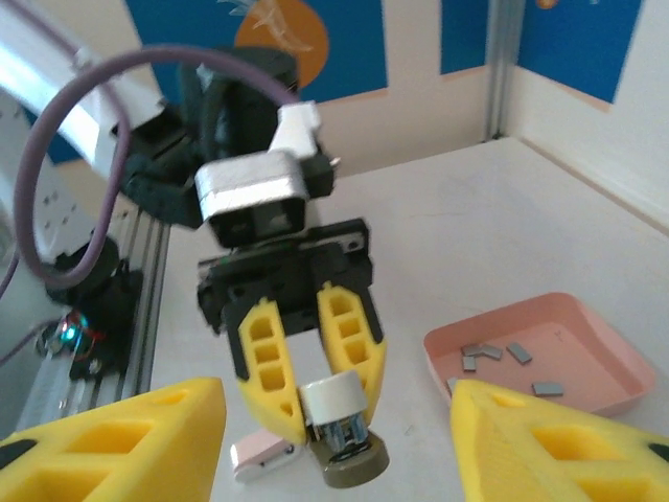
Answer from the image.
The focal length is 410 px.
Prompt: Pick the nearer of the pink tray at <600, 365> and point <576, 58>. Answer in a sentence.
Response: In the comparison between the pink tray at <600, 365> and point <576, 58>, the closer to the camera is the pink tray at <600, 365>.

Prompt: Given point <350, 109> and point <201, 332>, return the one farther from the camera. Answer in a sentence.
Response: As for point <350, 109> and point <201, 332>, the farther away is point <350, 109>.

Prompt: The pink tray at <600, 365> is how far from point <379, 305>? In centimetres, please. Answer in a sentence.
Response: The vector from point <379, 305> to the pink tray at <600, 365> has a length of 24.8 centimetres.

